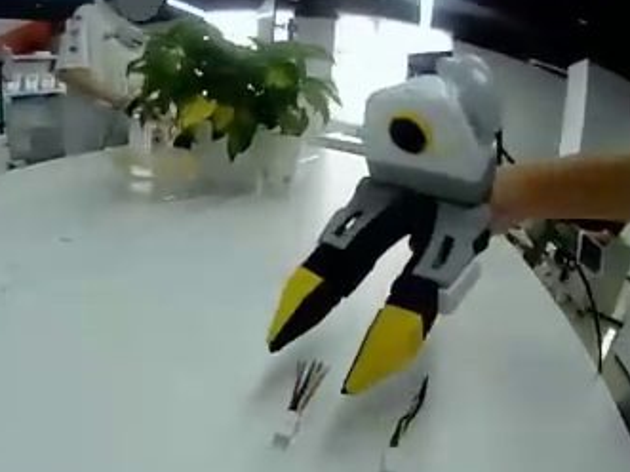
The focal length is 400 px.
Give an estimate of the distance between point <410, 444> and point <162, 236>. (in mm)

360 mm

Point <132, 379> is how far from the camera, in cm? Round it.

21 cm

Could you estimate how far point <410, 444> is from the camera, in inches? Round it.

8 in

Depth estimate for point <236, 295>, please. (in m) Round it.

0.33 m

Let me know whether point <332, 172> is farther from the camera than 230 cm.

no

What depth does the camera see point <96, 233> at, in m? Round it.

0.44 m

